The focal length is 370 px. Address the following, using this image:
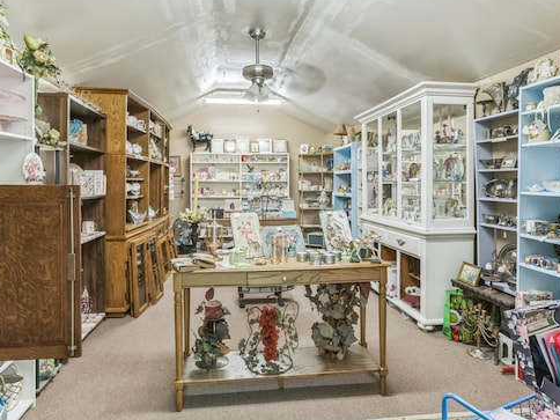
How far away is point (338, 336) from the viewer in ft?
8.24

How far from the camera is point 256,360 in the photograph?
248cm

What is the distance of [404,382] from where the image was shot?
254 cm

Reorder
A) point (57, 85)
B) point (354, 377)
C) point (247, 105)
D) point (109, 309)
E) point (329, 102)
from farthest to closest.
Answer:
point (247, 105) > point (329, 102) > point (109, 309) > point (57, 85) > point (354, 377)

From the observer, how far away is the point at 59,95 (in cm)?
283

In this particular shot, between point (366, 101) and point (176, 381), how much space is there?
406cm

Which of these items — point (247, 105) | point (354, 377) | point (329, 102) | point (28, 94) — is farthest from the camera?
point (247, 105)

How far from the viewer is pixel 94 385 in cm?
252

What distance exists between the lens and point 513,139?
3008 millimetres

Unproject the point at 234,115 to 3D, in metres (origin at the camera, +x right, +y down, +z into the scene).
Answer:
(-0.89, -1.87, 7.17)

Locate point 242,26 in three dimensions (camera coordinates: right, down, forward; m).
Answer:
(-0.38, -1.85, 3.64)

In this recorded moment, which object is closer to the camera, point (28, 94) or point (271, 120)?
point (28, 94)

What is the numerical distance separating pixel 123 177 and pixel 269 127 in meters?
4.04

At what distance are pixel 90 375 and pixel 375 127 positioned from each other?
3.80 meters

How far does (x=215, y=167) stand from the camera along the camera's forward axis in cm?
712

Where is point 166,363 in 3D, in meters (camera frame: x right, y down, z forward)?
(-0.86, 1.15, 2.82)

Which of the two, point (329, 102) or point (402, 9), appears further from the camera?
point (329, 102)

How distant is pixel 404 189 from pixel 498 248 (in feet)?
3.26

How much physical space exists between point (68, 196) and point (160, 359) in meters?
1.93

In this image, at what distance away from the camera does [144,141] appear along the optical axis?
447 centimetres

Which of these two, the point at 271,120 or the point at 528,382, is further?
the point at 271,120

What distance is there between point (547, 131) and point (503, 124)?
68 centimetres

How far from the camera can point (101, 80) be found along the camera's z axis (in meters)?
3.85
